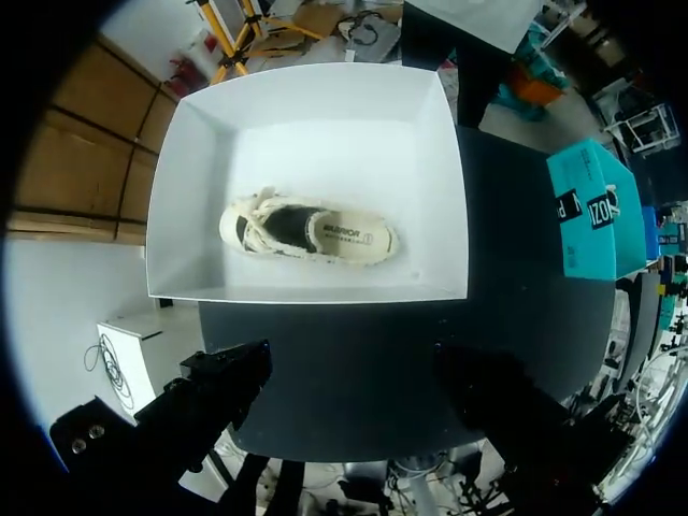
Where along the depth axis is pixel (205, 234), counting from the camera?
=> I'd estimate 32.8 cm.
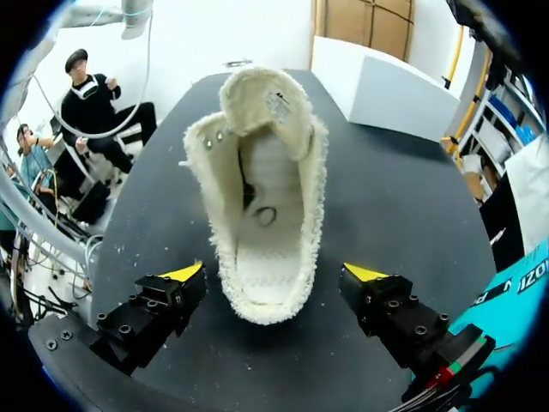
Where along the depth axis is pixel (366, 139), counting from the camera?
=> I'd estimate 27.1 cm.
